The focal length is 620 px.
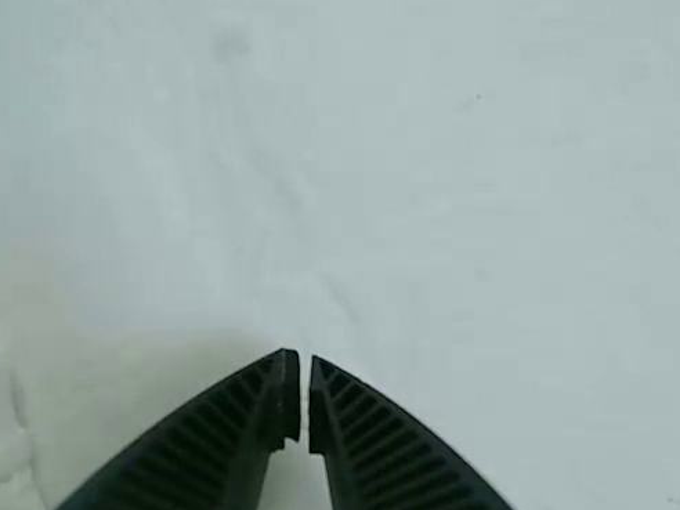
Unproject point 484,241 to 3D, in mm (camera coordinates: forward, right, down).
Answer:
(151, 35, -3)

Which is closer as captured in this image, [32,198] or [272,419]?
[272,419]

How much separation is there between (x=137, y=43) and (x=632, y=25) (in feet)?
0.405

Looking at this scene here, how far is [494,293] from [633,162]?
4.5cm

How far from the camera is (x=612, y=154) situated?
15.1 cm

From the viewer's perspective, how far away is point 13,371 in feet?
0.516

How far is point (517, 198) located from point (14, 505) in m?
0.145

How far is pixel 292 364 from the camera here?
130mm

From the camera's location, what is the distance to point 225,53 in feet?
0.533

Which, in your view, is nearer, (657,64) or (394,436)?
(394,436)

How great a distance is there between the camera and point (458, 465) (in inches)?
3.79

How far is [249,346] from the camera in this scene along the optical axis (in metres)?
0.153

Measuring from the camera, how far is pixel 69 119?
16.4cm

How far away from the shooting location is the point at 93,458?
0.501 ft

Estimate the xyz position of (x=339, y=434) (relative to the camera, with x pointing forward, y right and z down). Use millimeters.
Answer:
(105, 0, 31)

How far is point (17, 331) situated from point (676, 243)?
163 millimetres

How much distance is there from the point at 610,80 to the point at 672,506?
100 mm

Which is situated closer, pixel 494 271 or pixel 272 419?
pixel 272 419

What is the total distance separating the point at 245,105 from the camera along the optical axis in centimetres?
16.0

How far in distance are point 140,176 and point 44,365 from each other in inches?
2.12

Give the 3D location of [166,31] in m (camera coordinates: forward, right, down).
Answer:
(0.164, -0.045, -0.058)
